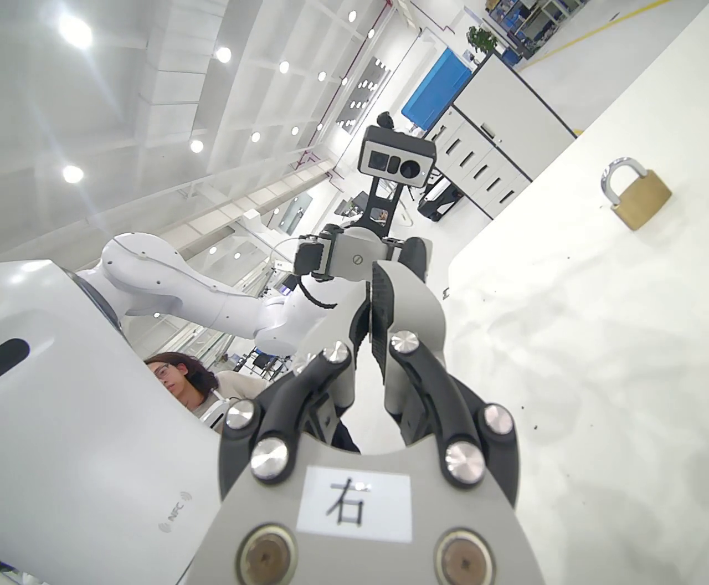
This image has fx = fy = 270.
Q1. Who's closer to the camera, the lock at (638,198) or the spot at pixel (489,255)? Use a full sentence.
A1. Out of the lock at (638,198) and the spot at pixel (489,255), closest to the camera is the lock at (638,198).

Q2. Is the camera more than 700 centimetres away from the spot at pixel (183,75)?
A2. no

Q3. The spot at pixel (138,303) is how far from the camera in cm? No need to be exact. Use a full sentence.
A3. The distance between the lens and the spot at pixel (138,303) is 43 centimetres.

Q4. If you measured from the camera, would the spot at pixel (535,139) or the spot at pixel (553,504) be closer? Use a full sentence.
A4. Of the spot at pixel (535,139) and the spot at pixel (553,504), the one in front from the camera's view is the spot at pixel (553,504).

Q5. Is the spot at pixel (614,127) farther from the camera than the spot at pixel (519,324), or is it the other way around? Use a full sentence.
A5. Between the spot at pixel (519,324) and the spot at pixel (614,127), the one that lies farther from the camera is the spot at pixel (614,127).

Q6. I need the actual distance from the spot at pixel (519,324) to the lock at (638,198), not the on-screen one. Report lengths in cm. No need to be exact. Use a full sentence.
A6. The direct distance between the spot at pixel (519,324) and the lock at (638,198) works out to 16 centimetres.

